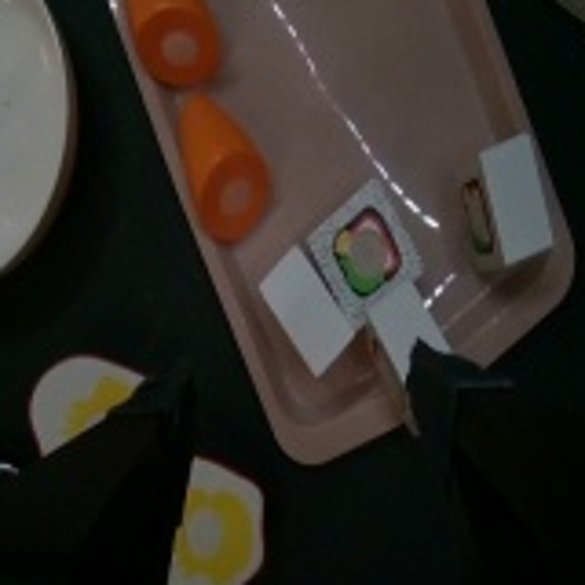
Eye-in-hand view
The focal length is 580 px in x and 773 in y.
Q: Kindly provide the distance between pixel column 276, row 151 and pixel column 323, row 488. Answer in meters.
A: 0.119 meters
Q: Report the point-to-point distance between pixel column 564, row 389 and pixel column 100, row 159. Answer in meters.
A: 0.232 meters
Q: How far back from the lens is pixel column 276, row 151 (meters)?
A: 0.269 meters
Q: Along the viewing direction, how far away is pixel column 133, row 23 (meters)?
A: 0.247 meters
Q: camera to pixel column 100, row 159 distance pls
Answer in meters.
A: 0.272 meters
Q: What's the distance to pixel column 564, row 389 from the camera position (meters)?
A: 0.267 meters
